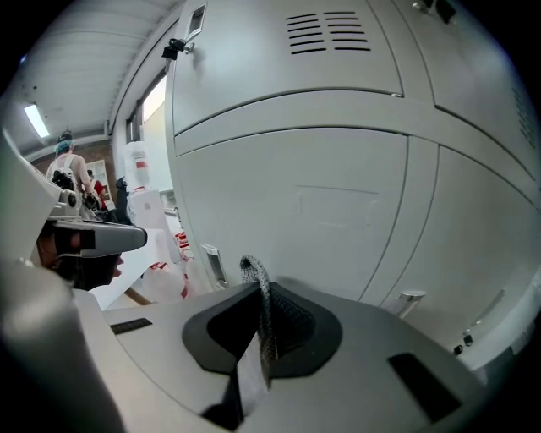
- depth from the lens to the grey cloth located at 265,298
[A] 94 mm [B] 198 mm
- A
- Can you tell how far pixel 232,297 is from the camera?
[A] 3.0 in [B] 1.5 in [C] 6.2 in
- A
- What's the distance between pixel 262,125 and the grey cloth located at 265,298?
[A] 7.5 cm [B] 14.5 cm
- B
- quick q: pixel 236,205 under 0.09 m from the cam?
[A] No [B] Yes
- A
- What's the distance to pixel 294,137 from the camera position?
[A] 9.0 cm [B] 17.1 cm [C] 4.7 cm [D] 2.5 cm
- A
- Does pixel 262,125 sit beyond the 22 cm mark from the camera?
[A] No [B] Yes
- A
